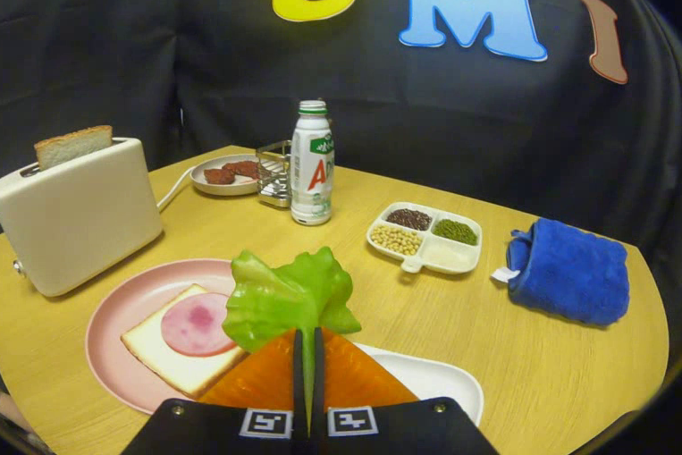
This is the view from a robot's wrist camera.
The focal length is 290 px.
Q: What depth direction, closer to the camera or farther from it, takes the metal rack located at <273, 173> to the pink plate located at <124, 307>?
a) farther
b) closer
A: b) closer
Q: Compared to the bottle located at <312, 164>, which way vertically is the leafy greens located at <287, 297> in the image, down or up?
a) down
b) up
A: a) down
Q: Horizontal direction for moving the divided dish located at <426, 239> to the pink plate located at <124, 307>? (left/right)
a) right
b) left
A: b) left
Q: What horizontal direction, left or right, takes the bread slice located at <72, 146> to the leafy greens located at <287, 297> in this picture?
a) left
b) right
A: b) right
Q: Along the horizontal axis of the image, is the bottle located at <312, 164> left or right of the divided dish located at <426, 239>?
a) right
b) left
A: b) left
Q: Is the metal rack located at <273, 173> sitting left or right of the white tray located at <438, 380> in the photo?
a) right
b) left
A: b) left
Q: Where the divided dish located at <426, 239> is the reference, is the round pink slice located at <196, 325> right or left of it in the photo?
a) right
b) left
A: b) left
